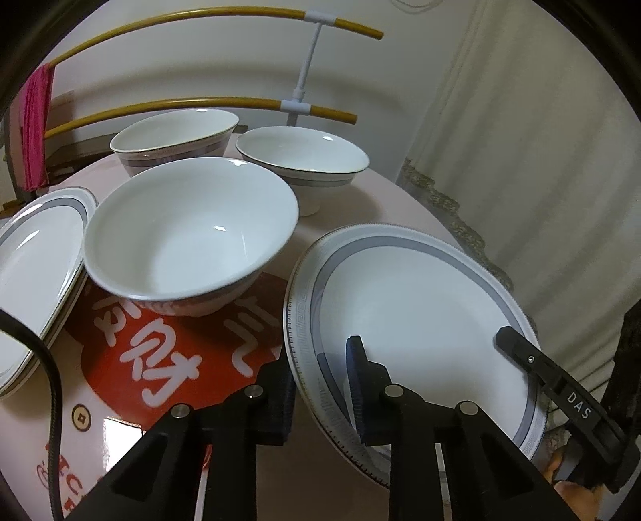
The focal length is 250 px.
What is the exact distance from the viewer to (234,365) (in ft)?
0.44

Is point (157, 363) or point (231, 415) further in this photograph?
point (157, 363)

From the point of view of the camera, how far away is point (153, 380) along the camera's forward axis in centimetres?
11.1

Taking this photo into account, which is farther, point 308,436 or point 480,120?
point 480,120

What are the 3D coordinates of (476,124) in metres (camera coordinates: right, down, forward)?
(0.776, -0.780, 0.916)

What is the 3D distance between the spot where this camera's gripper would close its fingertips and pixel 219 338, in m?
0.06

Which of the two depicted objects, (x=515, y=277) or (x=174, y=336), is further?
(x=515, y=277)

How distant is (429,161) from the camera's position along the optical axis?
125.8cm

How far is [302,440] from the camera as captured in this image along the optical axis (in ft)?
0.38

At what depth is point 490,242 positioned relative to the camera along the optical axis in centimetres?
94.3

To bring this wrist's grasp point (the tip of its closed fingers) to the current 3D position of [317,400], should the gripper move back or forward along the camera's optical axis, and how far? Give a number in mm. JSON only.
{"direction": "back", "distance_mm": 37}

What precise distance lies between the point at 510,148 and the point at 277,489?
127.7 cm

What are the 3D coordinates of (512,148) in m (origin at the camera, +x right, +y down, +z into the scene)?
(0.826, -0.572, 0.759)

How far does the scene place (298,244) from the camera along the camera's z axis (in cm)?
21.5

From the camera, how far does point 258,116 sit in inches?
43.46

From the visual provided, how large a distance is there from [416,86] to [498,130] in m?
0.47

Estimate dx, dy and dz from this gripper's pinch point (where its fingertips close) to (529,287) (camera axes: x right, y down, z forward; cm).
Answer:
(79.2, -1.3, 60.2)

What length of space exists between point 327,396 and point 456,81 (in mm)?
1472

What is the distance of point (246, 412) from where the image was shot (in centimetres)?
7.1

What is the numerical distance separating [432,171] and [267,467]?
5.095ft

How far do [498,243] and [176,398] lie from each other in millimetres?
1174

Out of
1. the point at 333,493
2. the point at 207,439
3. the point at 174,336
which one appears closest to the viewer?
the point at 207,439

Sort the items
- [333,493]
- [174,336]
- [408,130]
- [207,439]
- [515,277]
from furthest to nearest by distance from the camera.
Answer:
[408,130] → [515,277] → [174,336] → [333,493] → [207,439]

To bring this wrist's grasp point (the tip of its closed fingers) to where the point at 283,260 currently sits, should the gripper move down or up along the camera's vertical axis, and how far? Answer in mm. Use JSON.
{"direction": "up", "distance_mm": 51}

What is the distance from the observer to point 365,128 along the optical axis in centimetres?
116.4

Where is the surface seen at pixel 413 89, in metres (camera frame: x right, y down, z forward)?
(0.469, -0.970, 0.961)

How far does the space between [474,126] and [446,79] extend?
28.8 cm
